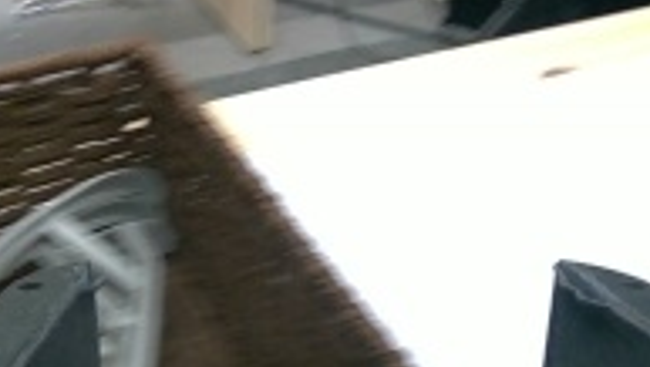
[request] What's the z-distance of the spot at (48, 112) from the camera? Use a full sentence.
[reply] Seen from the camera, the spot at (48, 112) lies at a depth of 32.7 centimeters.
[request] Say which is nearer to the lens: the spot at (520, 180) or the spot at (527, 72). Use a full sentence.
[reply] For the spot at (520, 180) versus the spot at (527, 72), closer to the camera is the spot at (520, 180).
[request] Please report the distance between the lens and the spot at (5, 149). Use a full sentence.
[reply] The distance from the camera to the spot at (5, 149) comes out to 32.3 centimeters.
[request] What's the z-distance of the spot at (341, 102) from the camera? Use a full sentence.
[reply] From where the picture was taken, the spot at (341, 102) is about 58.2 centimeters away.
[request] From the camera's point of view, is the spot at (543, 244) or the spot at (412, 38) farther away? Use a full sentence.
[reply] In terms of distance to the camera, between the spot at (412, 38) and the spot at (543, 244) the larger belongs to the spot at (412, 38).
